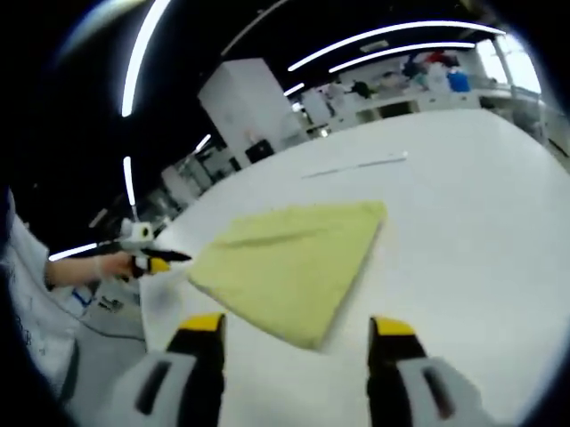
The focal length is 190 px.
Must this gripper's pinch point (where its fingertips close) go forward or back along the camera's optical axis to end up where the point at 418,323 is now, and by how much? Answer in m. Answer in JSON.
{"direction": "back", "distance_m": 0.019}

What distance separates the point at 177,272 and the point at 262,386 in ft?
1.400

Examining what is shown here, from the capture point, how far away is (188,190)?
5.297 metres

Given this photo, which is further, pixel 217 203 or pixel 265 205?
pixel 217 203

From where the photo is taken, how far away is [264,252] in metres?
0.293

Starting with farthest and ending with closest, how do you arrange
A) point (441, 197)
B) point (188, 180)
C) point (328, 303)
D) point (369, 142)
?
1. point (188, 180)
2. point (369, 142)
3. point (441, 197)
4. point (328, 303)

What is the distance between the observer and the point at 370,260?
0.187m

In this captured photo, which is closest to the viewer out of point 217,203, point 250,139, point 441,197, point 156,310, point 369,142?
point 441,197

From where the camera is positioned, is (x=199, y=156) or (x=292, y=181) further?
(x=199, y=156)

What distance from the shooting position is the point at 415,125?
0.473 meters

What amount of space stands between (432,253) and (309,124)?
105.71 inches

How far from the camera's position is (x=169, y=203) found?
4890 mm

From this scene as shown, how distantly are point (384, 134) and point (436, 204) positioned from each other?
46.2cm

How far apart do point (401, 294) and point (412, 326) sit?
0.111ft

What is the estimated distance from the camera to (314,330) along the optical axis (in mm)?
150

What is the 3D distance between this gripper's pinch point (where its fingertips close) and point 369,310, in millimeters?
58

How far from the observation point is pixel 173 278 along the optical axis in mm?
417

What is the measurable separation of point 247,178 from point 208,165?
540.3 cm

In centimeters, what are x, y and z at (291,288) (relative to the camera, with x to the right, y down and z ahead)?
(-0.2, 6.7, 20.5)

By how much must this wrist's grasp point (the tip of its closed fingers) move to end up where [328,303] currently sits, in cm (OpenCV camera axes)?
(2.1, 1.5, 3.8)

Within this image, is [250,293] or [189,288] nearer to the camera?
[250,293]

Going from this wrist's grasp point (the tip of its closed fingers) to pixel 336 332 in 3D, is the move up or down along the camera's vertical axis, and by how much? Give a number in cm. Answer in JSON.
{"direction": "down", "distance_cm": 3.3}

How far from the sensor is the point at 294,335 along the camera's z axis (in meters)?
0.155

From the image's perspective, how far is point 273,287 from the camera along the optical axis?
22.0 centimetres

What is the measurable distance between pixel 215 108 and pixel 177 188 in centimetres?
357.1

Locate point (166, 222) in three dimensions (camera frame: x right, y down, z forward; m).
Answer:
(-1.204, -0.069, 1.467)

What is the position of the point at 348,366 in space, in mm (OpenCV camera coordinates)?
(42, 104, 111)
